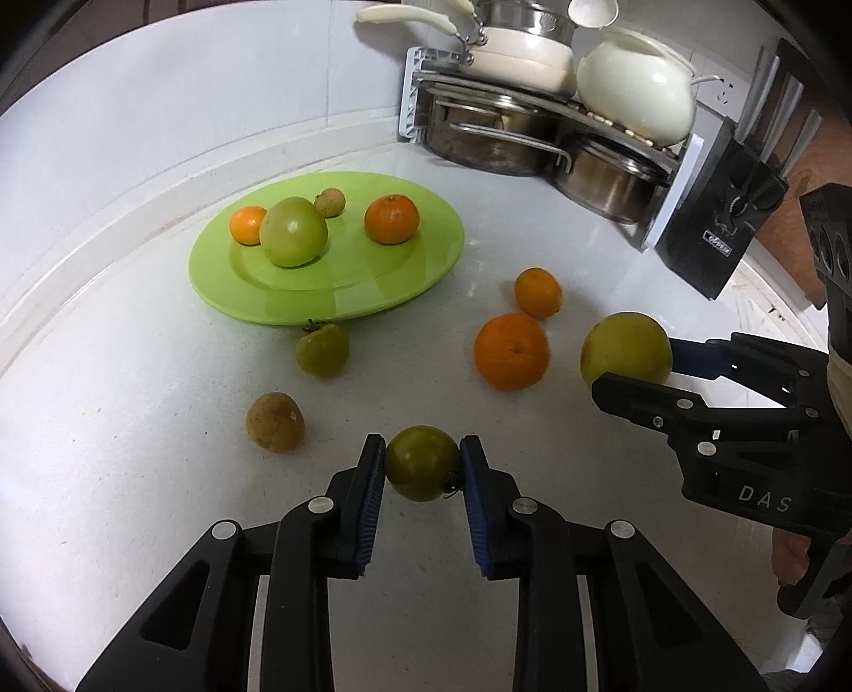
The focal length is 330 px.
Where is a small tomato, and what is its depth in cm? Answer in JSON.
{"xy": [420, 461], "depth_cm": 10.6}
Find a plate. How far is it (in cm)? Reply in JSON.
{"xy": [330, 298], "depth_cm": 19.1}
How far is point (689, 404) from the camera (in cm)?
9.1
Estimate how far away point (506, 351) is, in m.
0.158
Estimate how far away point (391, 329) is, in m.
0.201
